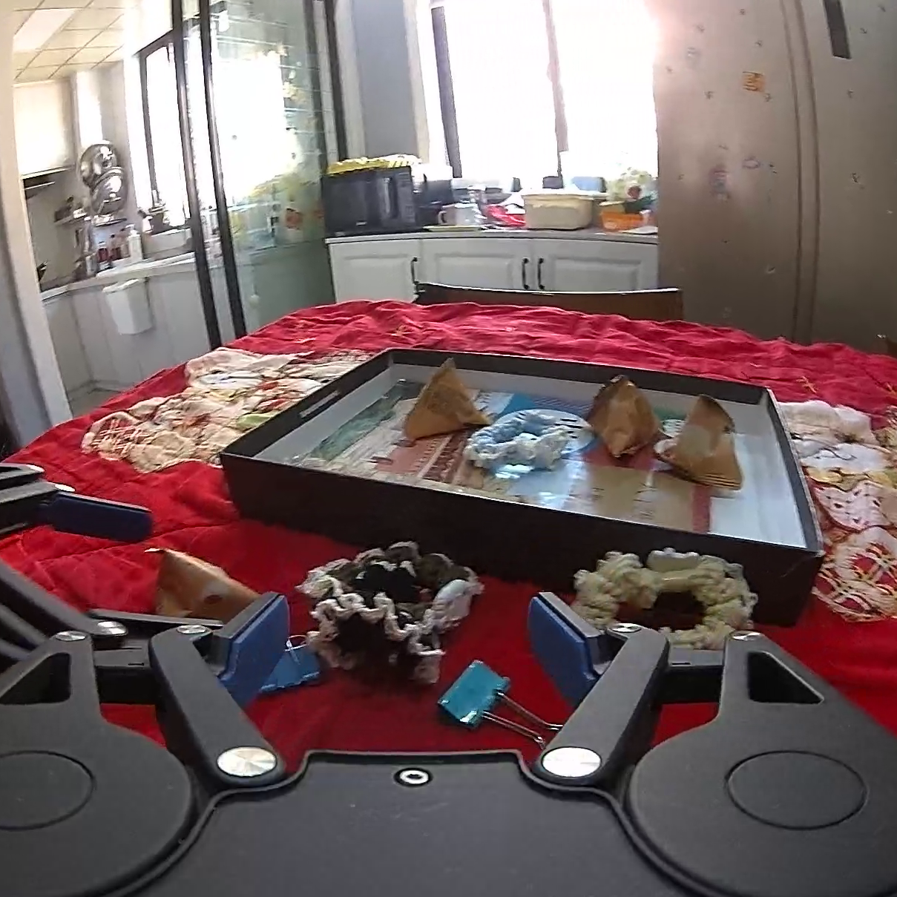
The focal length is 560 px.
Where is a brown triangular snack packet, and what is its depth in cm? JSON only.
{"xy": [701, 453], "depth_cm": 29.2}
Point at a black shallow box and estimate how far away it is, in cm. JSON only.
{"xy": [498, 537], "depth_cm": 24.6}
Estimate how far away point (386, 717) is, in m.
0.190
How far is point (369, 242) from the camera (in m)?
2.108
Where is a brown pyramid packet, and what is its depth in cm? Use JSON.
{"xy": [445, 406], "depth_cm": 37.8}
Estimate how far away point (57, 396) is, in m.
1.347
